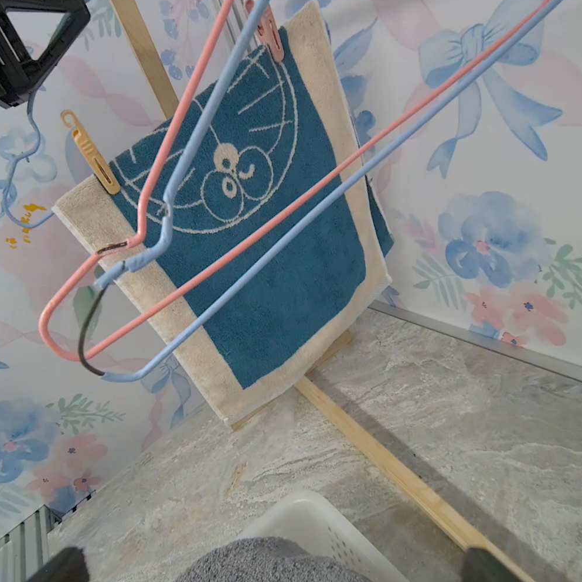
Straight-line distance, gripper fingertips to the pink clothespin at 269,31? -> About 44.5 cm.
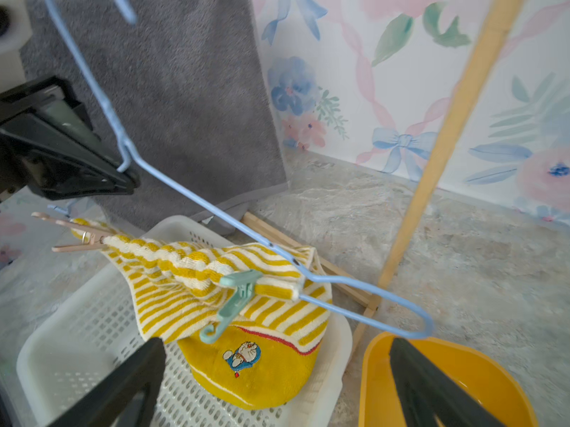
Straight-line distance, gripper fingertips to the pink clothespin at 96,233? -> About 26.3 cm.
